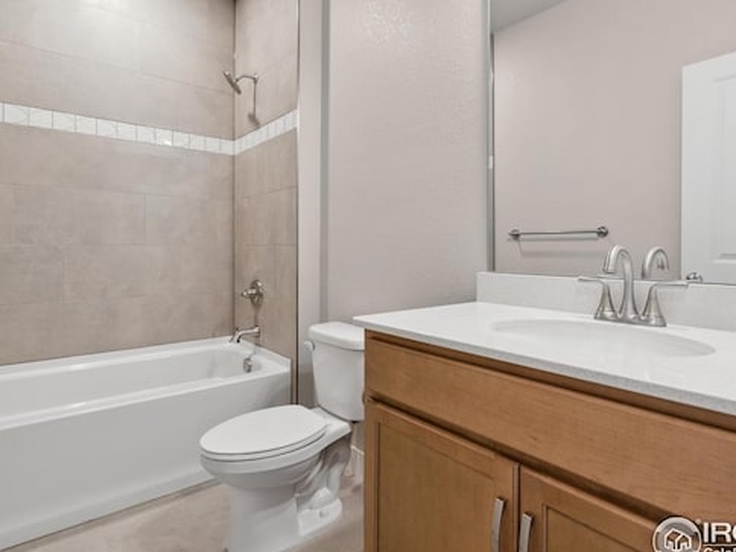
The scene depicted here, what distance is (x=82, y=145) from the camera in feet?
7.06

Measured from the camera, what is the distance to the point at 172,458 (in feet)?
5.96

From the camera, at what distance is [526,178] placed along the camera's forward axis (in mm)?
1432

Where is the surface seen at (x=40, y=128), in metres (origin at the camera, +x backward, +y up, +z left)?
(-2.04, 0.72, 1.59)

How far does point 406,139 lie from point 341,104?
1.63 feet

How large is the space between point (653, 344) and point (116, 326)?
2.36 meters

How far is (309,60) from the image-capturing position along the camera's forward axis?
217 cm

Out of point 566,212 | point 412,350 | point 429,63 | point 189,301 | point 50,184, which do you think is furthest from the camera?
point 189,301

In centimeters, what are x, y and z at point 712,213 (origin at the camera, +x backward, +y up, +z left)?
(-107, 15, -82)

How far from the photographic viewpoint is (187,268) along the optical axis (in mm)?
2517

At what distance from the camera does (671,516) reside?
64 cm

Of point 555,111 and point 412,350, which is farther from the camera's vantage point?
point 555,111

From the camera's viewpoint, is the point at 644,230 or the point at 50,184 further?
the point at 50,184

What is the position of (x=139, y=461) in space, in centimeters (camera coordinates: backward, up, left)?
(-173, -74, 92)

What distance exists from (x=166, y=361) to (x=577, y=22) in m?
2.36

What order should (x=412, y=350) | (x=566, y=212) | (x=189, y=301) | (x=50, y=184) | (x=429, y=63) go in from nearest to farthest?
(x=412, y=350), (x=566, y=212), (x=429, y=63), (x=50, y=184), (x=189, y=301)

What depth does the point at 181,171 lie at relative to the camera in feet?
8.10

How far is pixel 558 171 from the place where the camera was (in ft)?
4.46

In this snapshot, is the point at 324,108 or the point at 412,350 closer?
the point at 412,350

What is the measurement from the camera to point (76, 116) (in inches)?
84.0

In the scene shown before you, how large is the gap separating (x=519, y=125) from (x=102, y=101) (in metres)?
2.07

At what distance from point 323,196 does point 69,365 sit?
1519 millimetres

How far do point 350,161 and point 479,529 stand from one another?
62.5 inches
